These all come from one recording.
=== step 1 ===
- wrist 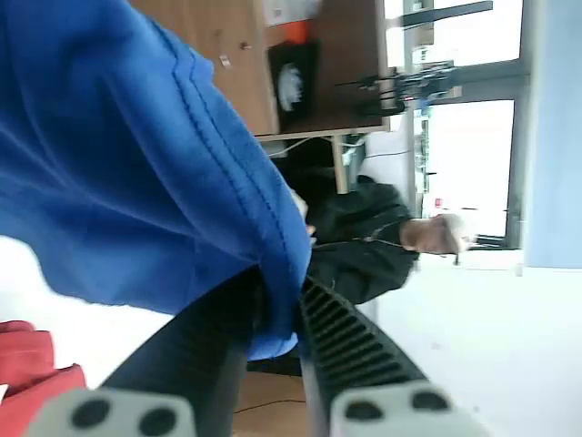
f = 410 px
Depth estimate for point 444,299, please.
281 cm
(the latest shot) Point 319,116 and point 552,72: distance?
176 cm
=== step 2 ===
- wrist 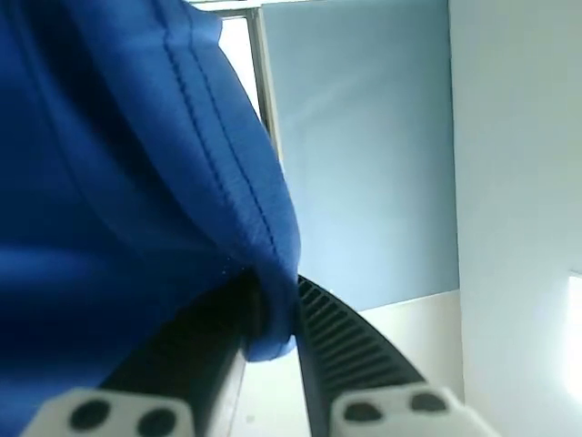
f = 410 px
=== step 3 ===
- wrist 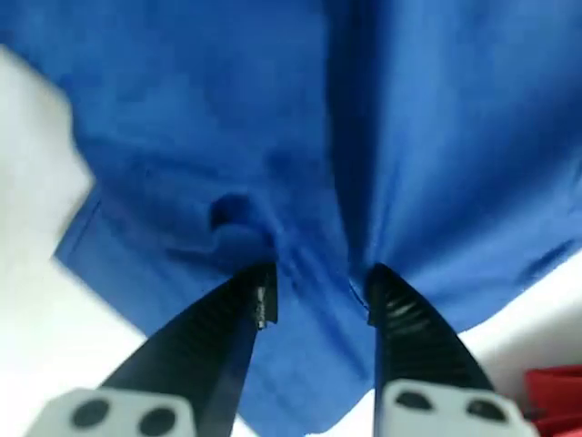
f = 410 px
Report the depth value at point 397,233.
13 cm
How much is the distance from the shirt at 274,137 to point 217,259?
4 cm
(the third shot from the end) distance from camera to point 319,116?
129 cm
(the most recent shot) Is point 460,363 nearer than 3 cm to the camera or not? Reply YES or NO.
NO
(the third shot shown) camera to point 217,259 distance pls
13 cm
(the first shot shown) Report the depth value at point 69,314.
40 cm
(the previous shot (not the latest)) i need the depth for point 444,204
285 cm
